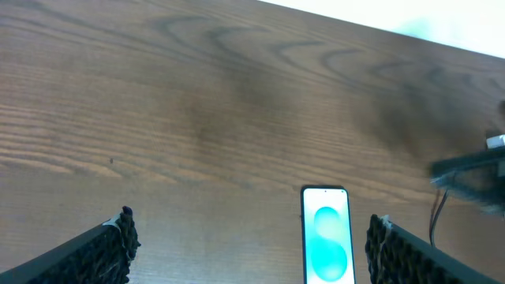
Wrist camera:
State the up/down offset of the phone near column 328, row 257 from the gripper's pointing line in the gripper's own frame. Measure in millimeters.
238 millimetres down
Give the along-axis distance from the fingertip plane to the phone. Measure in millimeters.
186 millimetres
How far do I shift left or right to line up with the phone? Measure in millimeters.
107 millimetres to the right
